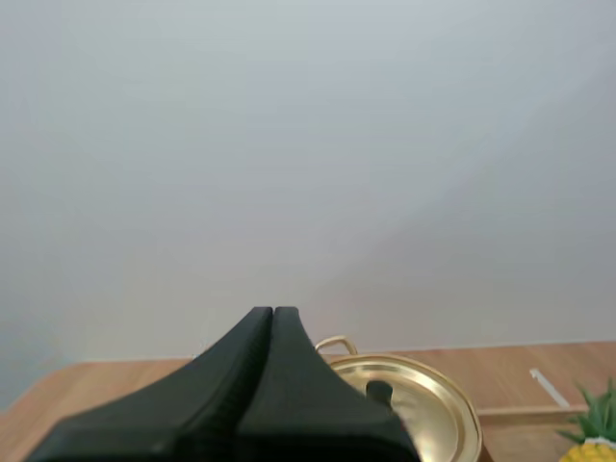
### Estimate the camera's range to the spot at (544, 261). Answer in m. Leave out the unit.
0.514

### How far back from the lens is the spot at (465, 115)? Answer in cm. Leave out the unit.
46.1

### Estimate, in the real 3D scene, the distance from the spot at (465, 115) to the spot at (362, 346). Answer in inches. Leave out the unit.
13.5

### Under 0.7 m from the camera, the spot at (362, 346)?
yep

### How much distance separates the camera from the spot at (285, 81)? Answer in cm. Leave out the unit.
44.3

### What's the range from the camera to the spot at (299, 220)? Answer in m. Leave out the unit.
0.488

